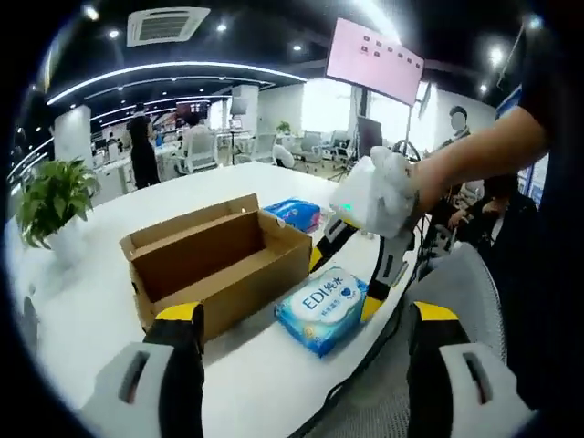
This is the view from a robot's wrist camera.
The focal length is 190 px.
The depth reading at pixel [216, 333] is 8.9 inches.
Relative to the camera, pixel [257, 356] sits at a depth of 8.4 inches.
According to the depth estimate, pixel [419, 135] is 143.1 inches from the camera.
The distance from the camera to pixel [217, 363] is 7.5 inches.
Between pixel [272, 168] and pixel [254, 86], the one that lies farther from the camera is pixel [254, 86].
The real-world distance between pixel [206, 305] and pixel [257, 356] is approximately 4.0 inches.
